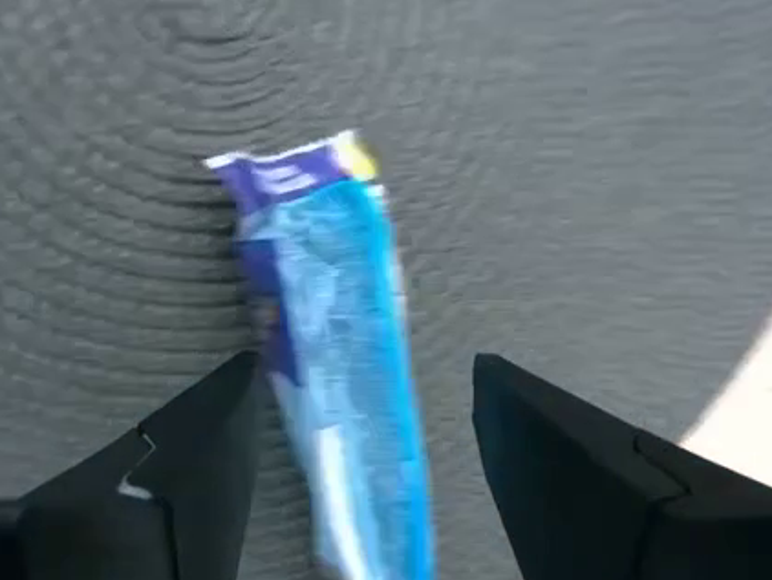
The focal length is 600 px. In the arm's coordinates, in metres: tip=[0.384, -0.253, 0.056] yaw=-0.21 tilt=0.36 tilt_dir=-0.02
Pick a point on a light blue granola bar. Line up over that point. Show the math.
Light blue granola bar: at (337, 361)
Where the gripper would land: (344, 353)
Offset right in the picture: about -0.002 m
Offset up in the picture: about -0.001 m
Picture right, in the arm's axes = (cos(yaw), sin(yaw)) = (cos(-0.21), sin(-0.21)) = (0.978, -0.208)
Picture up, in the arm's axes = (-sin(yaw), cos(yaw)) = (0.208, 0.978)
Move = offset right * picture right + offset up * picture up = -0.002 * (0.978, -0.208) + (-0.001) * (0.208, 0.978) = (-0.002, -0.001) m
Target = tip + move = (0.384, -0.253) + (-0.002, -0.001) = (0.382, -0.254) m
Length of the move = sqrt((-0.002)^2 + (-0.001)^2) = 0.002 m
Already lined up (within 0.02 m)? 0.002 < 0.02, so yes
